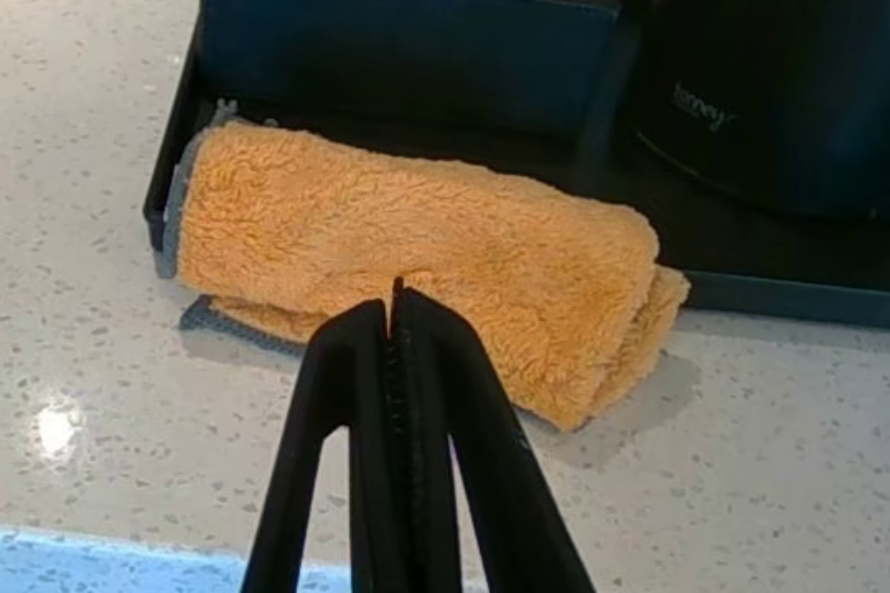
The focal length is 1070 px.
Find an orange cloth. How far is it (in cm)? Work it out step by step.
Location: (325, 218)
Endpoints: (187, 188), (663, 339)
Size in the image = sqrt((663 - 187)^2 + (339 - 188)^2) = 499 px
Real size: about 15.2 cm
Depth = focal length * real size / size in the image = 1070 * 15.2 / 499 = 32.6 cm
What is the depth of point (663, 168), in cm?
42.9
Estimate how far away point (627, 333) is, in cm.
32.1
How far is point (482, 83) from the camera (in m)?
0.425
